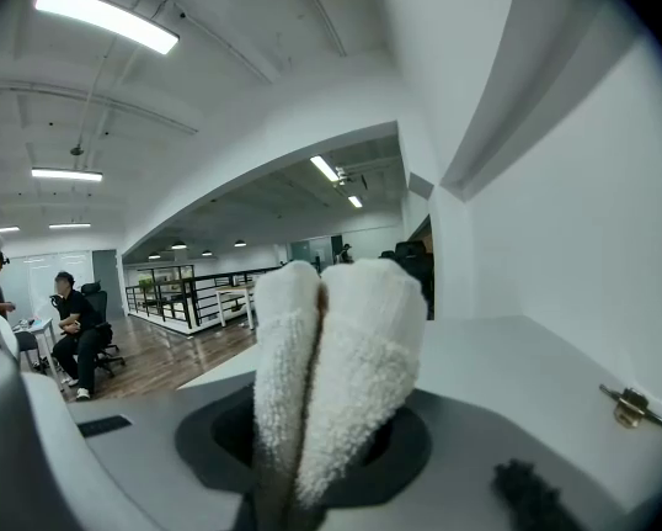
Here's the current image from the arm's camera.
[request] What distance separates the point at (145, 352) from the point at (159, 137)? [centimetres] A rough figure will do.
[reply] 368 cm.
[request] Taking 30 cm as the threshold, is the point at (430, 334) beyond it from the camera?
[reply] Yes.
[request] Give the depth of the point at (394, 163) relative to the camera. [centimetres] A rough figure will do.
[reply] 334 cm.
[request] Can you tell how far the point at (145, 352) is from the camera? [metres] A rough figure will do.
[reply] 1.76 m.
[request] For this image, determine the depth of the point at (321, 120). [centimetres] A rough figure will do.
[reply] 156 cm.
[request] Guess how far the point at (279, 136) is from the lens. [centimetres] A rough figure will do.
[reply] 173 cm.
